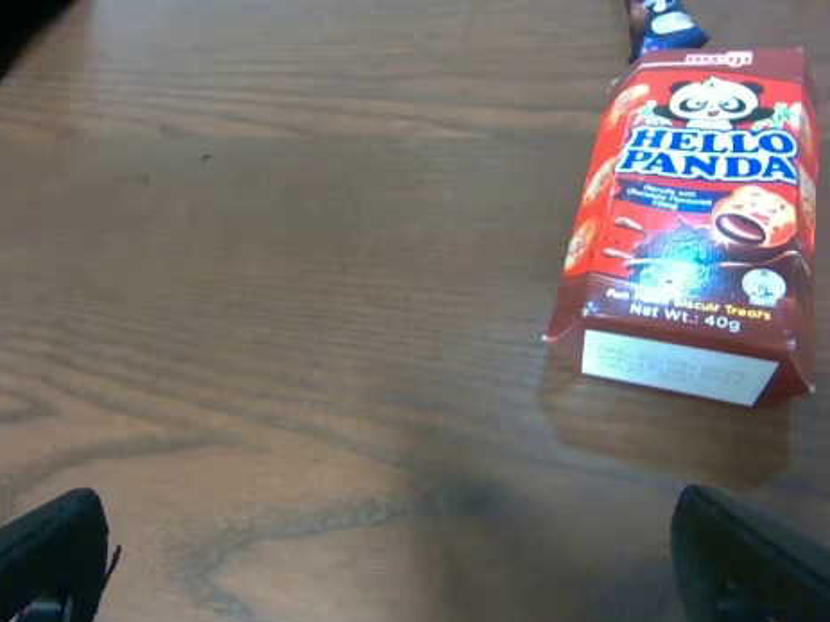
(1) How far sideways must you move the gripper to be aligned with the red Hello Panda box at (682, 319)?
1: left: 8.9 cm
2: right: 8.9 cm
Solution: 2
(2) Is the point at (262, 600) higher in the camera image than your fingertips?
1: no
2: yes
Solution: 1
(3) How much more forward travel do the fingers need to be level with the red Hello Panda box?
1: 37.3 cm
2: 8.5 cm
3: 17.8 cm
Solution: 2
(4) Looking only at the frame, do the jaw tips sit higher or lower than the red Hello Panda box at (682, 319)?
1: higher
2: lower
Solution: 2
